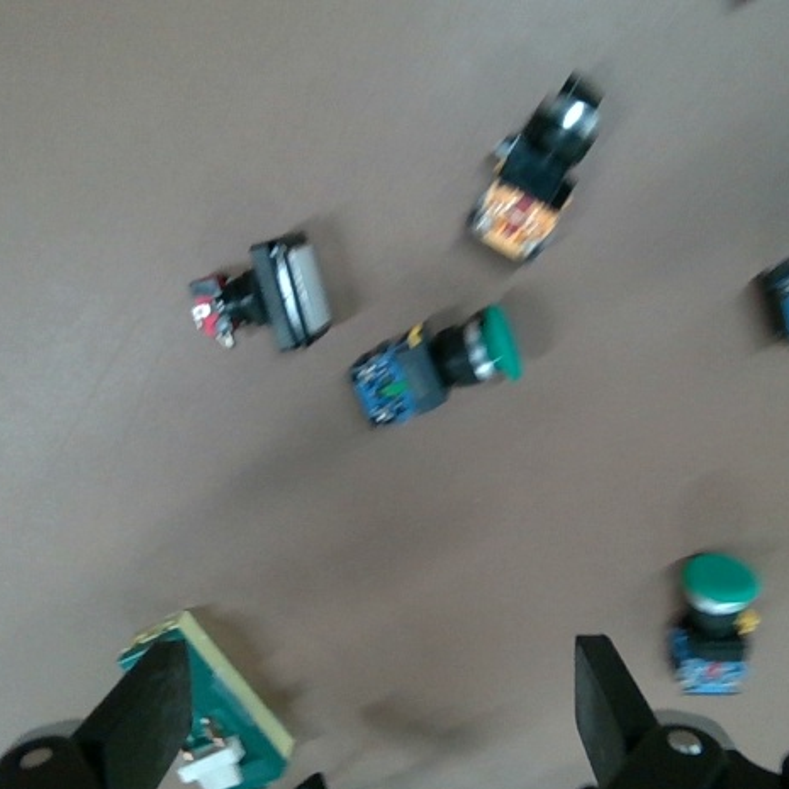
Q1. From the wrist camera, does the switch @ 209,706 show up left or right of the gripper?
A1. Left, I think.

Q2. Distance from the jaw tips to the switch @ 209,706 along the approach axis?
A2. The switch @ 209,706: 0.207m.

